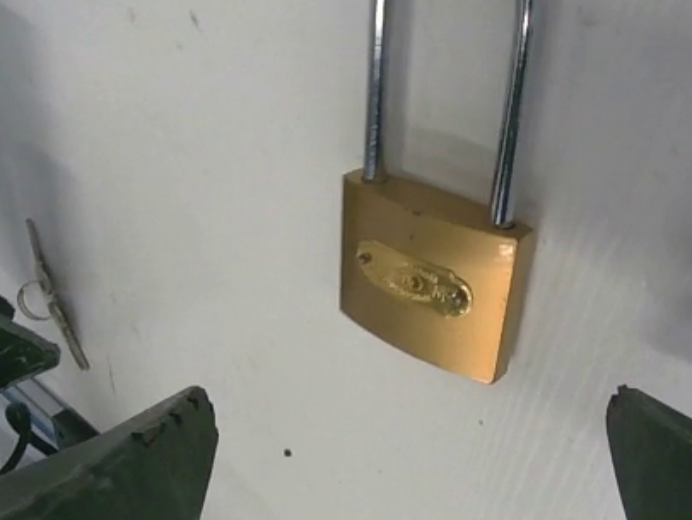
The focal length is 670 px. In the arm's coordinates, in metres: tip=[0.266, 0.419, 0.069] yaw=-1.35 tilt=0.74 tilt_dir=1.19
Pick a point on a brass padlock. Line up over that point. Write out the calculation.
Brass padlock: pixel (434, 260)
Going straight down, the gripper lands at: (498, 339)
Gap right in the picture ~ -0.018 m
Gap up in the picture ~ 0.019 m
Picture right, in the arm's axes = (cos(yaw), sin(yaw)) = (cos(-1.35), sin(-1.35)) = (0.219, -0.976)
Picture up, in the arm's axes = (-sin(yaw), cos(yaw)) = (0.976, 0.219)
Move = gap right * picture right + gap up * picture up = -0.018 * (0.219, -0.976) + 0.019 * (0.976, 0.219) = (0.015, 0.022) m
New position = tip + move = (0.266, 0.419) + (0.015, 0.022) = (0.281, 0.441) m
Distance to move = sqrt(0.015**2 + 0.022**2) = 0.027 m
Lined up before moving (within 0.02 m)? 0.027 >= 0.02, so no
